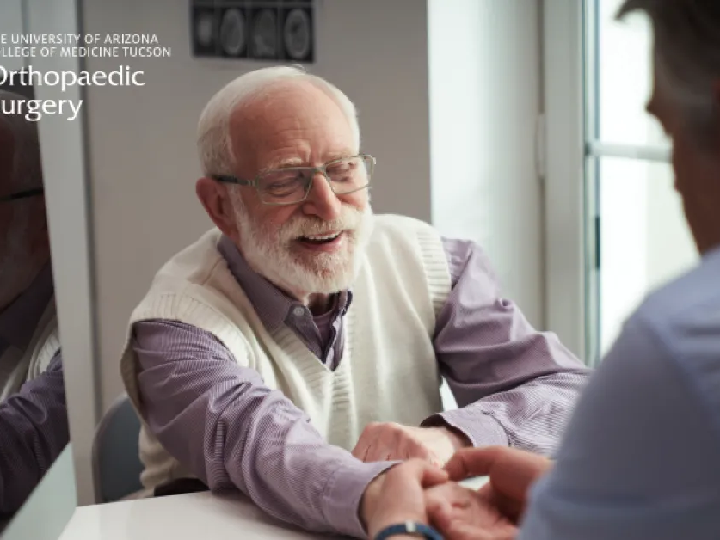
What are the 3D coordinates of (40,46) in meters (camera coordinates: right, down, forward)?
(-0.96, -0.67, 3.07)

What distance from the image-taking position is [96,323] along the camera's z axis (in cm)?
326

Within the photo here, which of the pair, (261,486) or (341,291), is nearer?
(261,486)

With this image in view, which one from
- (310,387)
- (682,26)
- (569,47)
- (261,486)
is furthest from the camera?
(569,47)

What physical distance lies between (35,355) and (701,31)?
0.83 m

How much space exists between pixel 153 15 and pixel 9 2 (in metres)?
0.41

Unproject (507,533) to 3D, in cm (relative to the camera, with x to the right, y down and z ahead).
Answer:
(16, 28, 110)

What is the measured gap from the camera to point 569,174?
263 centimetres

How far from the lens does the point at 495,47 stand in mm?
2656

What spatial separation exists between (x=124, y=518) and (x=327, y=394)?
55cm

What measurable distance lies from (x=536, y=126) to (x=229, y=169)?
1139mm

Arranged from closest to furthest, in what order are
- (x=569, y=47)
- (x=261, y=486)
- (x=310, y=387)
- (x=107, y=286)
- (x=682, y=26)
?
(x=682, y=26) → (x=261, y=486) → (x=310, y=387) → (x=569, y=47) → (x=107, y=286)

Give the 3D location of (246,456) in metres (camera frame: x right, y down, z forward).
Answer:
(-0.15, 0.24, 1.33)

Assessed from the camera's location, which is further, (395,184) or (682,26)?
(395,184)

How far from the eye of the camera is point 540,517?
678 mm

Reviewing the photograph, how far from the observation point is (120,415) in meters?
1.89

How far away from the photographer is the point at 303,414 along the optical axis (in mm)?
1423

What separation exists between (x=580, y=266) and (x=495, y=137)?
404 mm

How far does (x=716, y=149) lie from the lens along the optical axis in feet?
2.17

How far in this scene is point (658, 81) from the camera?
2.29 feet

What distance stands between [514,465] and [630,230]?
1427 mm

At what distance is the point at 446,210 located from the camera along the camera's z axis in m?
2.67
